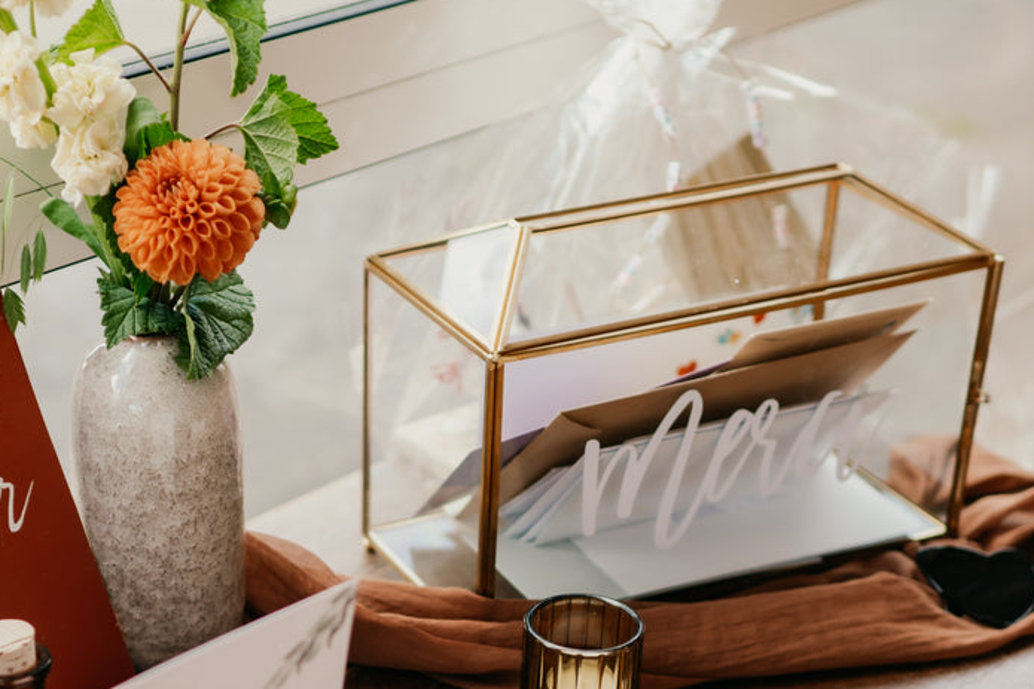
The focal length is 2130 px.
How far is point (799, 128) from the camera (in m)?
1.295
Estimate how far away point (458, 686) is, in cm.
107.1
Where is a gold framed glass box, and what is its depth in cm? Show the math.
Position in the image: (671, 386)
Edges: (366, 441), (990, 334)
Size in the image = √((990 - 366)² + (441 - 334)²) = 633 px
True size ≈ 34.1 cm
Distance from the camera = focal length × true size / size in the image = 2130 × 34.1 / 633 = 114.7 cm
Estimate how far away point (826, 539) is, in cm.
115.7
